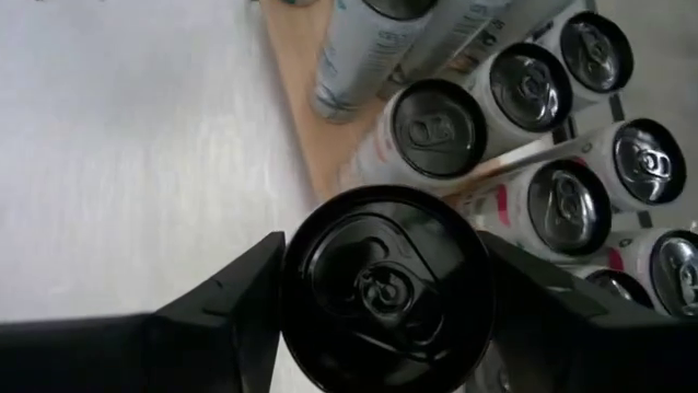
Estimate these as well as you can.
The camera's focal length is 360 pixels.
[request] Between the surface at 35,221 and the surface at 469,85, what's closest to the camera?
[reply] The surface at 469,85
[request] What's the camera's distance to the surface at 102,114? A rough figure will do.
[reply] 33 cm
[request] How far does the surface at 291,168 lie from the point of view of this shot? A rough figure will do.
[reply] 37 cm
